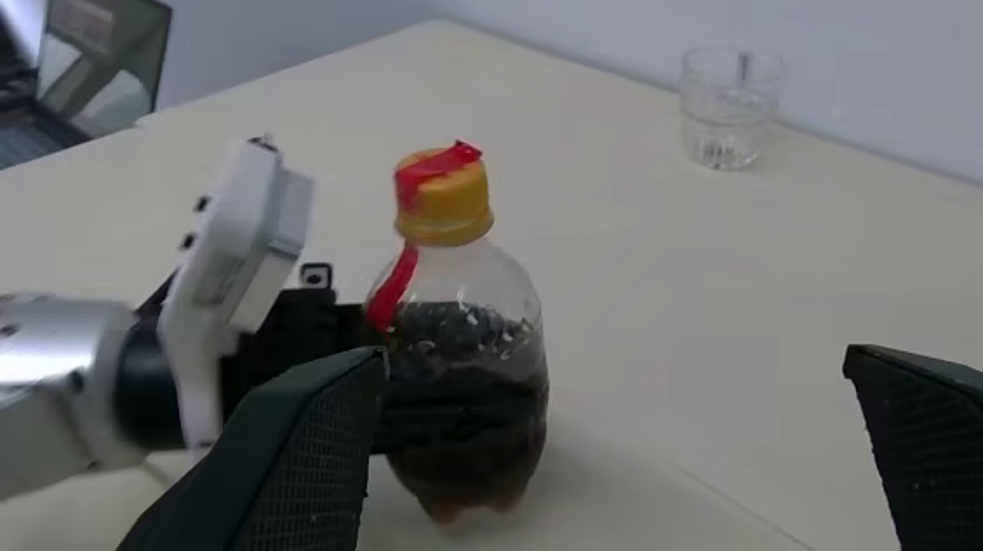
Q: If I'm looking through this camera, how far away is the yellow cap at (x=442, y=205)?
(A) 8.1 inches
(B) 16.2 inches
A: A
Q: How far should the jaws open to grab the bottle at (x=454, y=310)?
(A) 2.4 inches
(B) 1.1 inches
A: A
